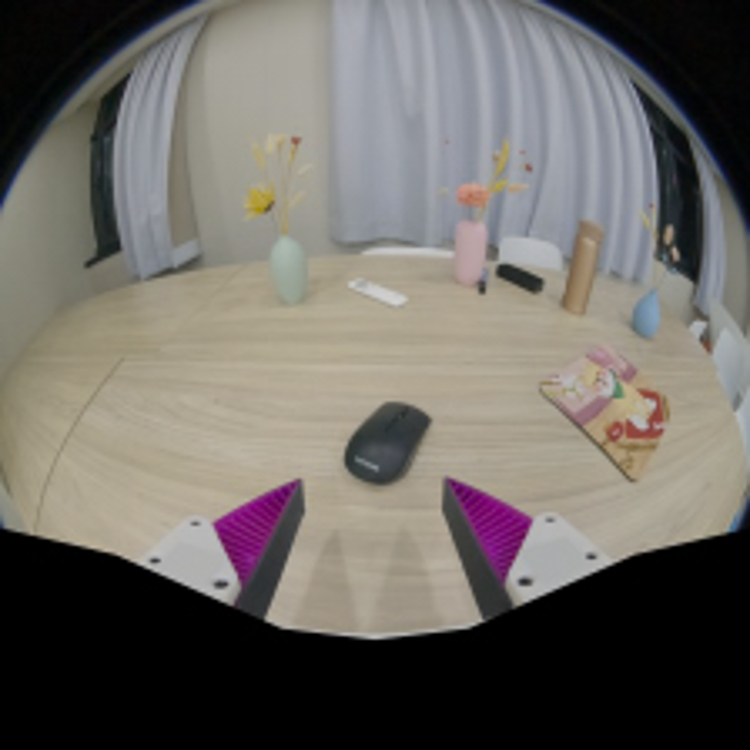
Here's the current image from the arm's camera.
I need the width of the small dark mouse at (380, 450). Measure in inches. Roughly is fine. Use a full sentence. The small dark mouse at (380, 450) has a width of 2 inches.
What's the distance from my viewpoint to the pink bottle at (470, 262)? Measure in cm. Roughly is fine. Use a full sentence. The estimated depth of the pink bottle at (470, 262) from the camera is 57 centimetres.
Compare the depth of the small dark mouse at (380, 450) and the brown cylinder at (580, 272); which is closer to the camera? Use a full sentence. Between the small dark mouse at (380, 450) and the brown cylinder at (580, 272), the one that comes first in depth is the small dark mouse.
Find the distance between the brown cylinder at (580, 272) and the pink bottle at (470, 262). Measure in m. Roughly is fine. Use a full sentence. The brown cylinder at (580, 272) and the pink bottle at (470, 262) are 0.25 metres apart.
